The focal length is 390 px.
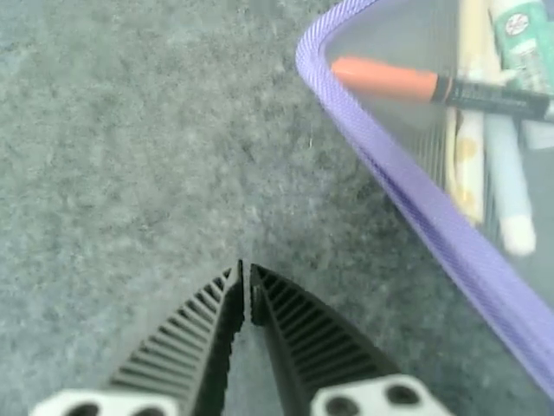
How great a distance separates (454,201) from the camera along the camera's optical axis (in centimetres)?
16.6

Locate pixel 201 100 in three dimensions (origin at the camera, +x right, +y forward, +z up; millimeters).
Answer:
(-36, 188, 51)

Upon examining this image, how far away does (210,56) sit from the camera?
0.196 m

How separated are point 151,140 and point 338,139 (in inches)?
3.38

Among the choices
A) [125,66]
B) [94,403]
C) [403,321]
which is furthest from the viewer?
[125,66]

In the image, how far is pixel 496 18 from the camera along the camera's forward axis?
192 mm

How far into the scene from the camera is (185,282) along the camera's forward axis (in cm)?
16.0

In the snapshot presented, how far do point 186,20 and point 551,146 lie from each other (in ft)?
0.606

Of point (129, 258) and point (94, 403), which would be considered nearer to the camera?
point (94, 403)

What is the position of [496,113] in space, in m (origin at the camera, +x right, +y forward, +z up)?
(0.100, 0.178, 0.043)

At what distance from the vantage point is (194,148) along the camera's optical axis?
180mm

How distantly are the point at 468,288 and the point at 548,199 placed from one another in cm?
5.5

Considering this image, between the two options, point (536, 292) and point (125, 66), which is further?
point (125, 66)

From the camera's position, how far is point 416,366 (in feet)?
0.482

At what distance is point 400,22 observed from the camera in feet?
0.649

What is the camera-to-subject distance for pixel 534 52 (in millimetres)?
184

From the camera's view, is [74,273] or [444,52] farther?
[444,52]

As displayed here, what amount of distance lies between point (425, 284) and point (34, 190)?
6.83 inches

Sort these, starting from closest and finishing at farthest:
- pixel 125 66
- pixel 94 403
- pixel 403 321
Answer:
pixel 94 403 < pixel 403 321 < pixel 125 66

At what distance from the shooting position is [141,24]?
204 mm

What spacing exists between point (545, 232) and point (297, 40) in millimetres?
142

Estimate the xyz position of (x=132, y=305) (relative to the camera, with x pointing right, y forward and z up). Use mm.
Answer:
(-58, 159, -39)

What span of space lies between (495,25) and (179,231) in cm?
18.0
